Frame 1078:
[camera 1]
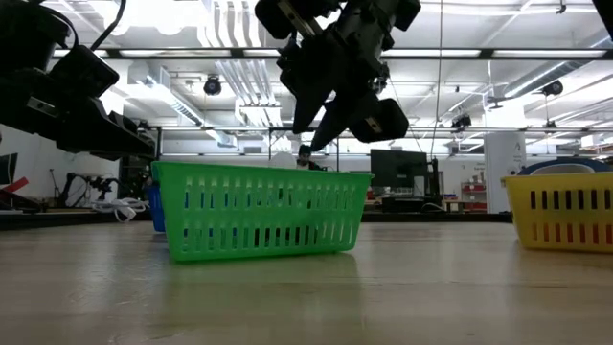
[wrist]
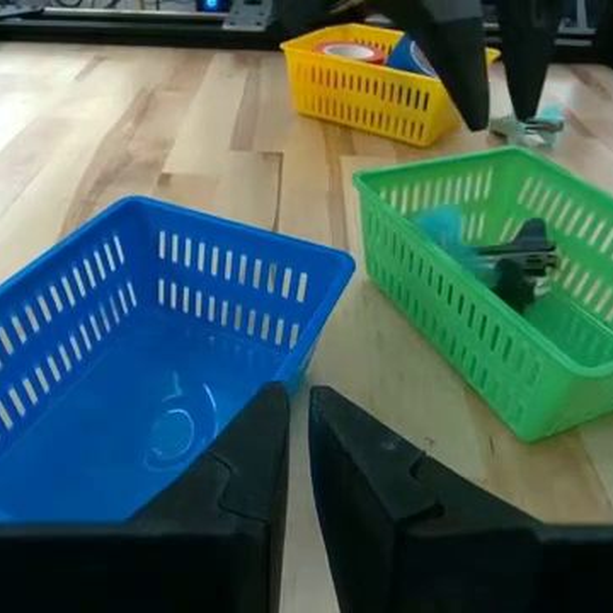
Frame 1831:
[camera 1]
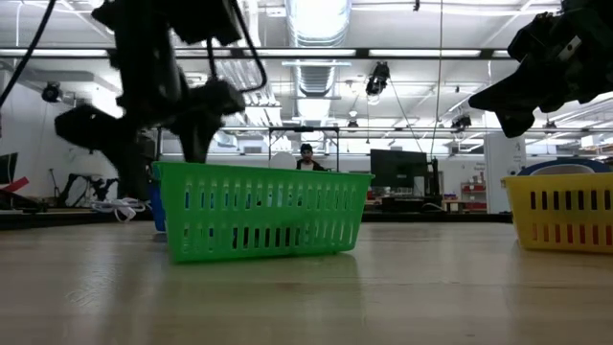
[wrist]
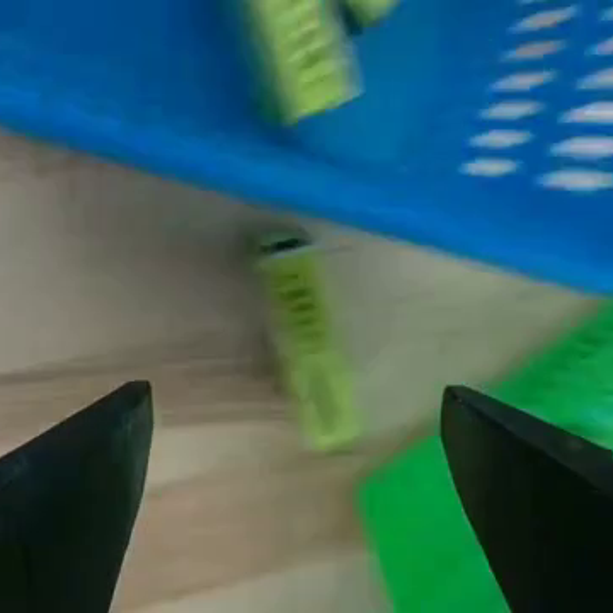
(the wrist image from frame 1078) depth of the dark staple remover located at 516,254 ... 27.5cm
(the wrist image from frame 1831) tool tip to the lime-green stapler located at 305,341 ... 4.7cm
